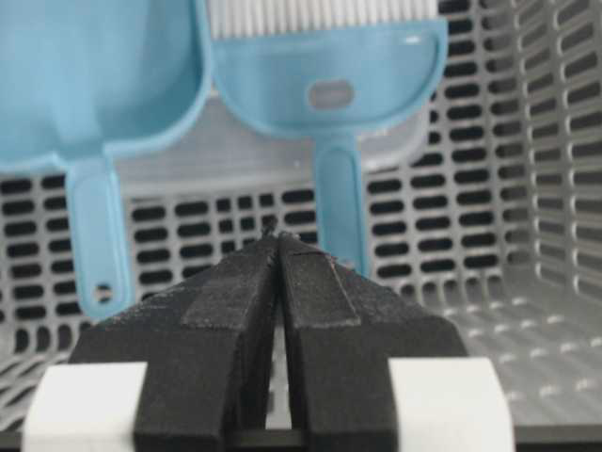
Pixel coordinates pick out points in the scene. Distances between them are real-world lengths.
How much is the distance from pixel (x=469, y=24) to pixel (x=454, y=99)? Use a full sentence.
The real-world distance between pixel (x=469, y=24) and pixel (x=454, y=99) is approximately 4.7 cm.
How distant is the brush at pixel (x=329, y=94) from pixel (x=478, y=141)? Use a full sentence.
The estimated distance from the brush at pixel (x=329, y=94) to pixel (x=478, y=141) is 12.2 cm.
Of the two, pixel (x=370, y=39) and pixel (x=296, y=197), which one is farther back? Use a full sentence.
Given pixel (x=370, y=39) and pixel (x=296, y=197), the farther one from the lens is pixel (x=296, y=197).
